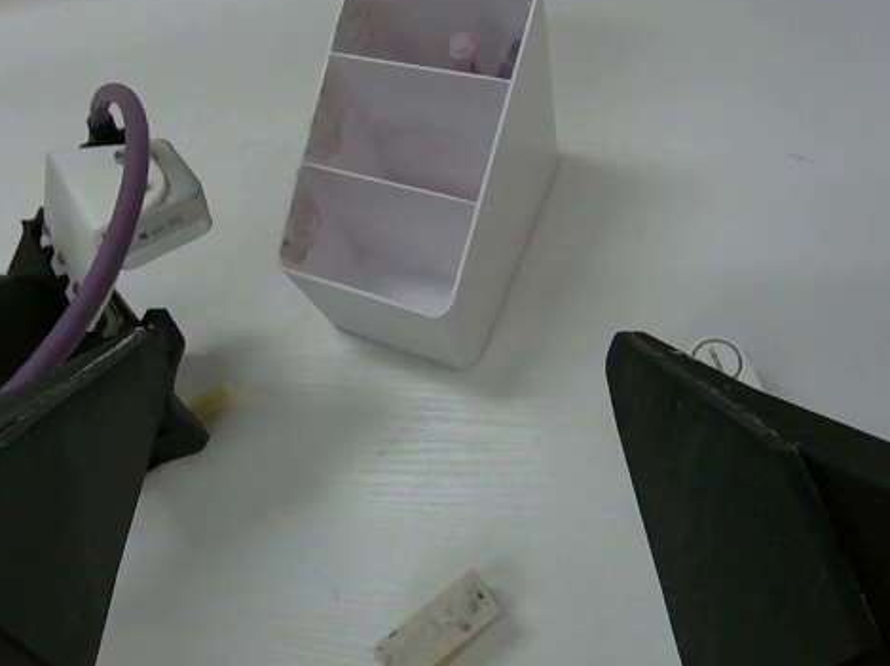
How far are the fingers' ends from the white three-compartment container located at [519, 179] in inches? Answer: 9.0in
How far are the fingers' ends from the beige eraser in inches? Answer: 8.2in
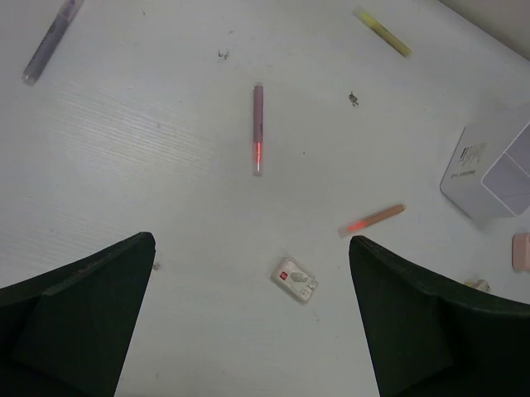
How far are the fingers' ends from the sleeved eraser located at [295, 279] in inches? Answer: 10.2in
